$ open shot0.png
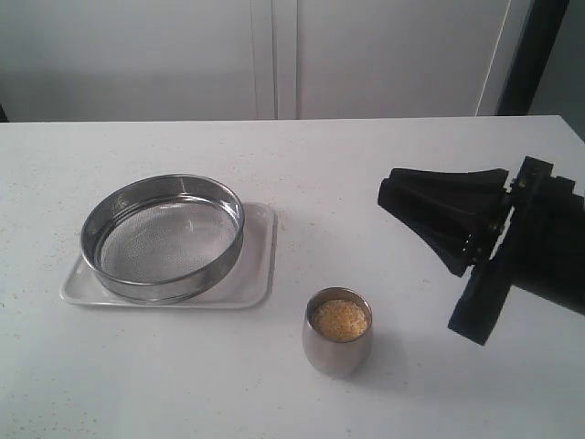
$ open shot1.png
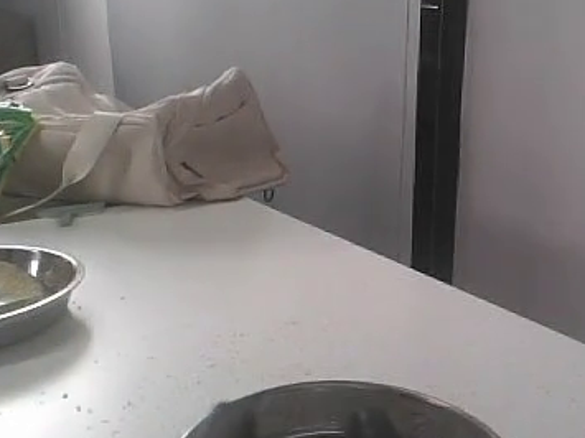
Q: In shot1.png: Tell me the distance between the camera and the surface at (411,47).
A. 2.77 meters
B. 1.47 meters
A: B
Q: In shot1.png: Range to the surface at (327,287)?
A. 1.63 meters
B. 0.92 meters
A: B
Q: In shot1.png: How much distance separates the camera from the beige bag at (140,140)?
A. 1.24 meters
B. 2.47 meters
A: A
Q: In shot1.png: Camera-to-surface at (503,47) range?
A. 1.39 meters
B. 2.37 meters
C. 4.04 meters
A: A
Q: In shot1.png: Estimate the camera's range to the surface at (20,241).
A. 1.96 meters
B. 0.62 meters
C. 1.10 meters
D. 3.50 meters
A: C
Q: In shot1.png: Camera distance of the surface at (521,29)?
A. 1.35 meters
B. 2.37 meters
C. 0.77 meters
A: A
